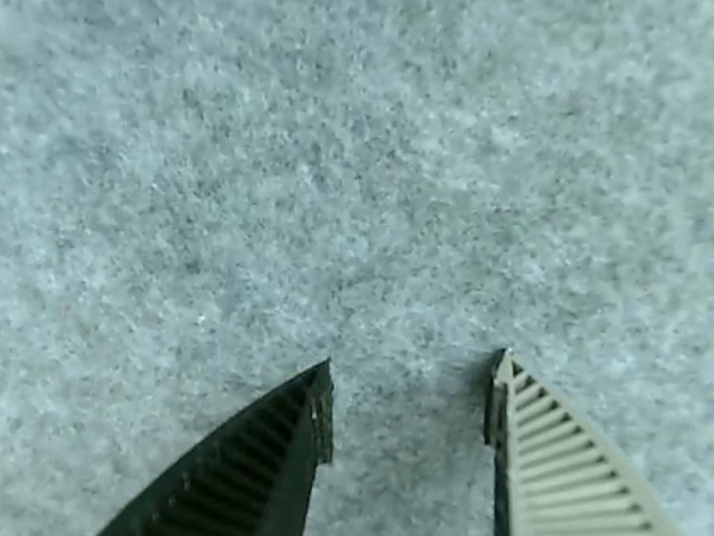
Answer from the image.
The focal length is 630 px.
(1) At what distance from the camera does the spot at (x=526, y=21) appear? Answer in a sentence.
Solution: The spot at (x=526, y=21) is at a depth of 118 millimeters.
(2) What's the range from the camera to the spot at (x=435, y=30)? Answer in a sentence.
Solution: The distance between the camera and the spot at (x=435, y=30) comes out to 121 millimeters.
(3) If I'm looking through this camera, how far away is the spot at (x=579, y=491)? Answer in a sentence.
Solution: In camera coordinates, the spot at (x=579, y=491) has a depth of 88 millimeters.
(4) Range to the spot at (x=179, y=184)? Answer in a sentence.
Solution: The camera is separated from the spot at (x=179, y=184) by 133 millimeters.
(5) Any idea how far the spot at (x=463, y=481) is from the spot at (x=179, y=184)? Answer in a sentence.
Solution: The Euclidean distance from the spot at (x=463, y=481) to the spot at (x=179, y=184) measures 89 millimeters.
(6) What is the Euclidean distance between the spot at (x=579, y=491) and the spot at (x=435, y=30)? Answer in a sentence.
Solution: The distance separating the spot at (x=579, y=491) and the spot at (x=435, y=30) is roughly 84 millimeters.
(7) Depth reading at the spot at (x=274, y=369)? Answer in a sentence.
Solution: Along the camera's viewing axis, the spot at (x=274, y=369) is 140 millimeters out.
(8) Looking at this photo, what's the depth of the spot at (x=463, y=481)? Answer in a sentence.
Solution: The estimated depth of the spot at (x=463, y=481) from the camera is 141 millimeters.
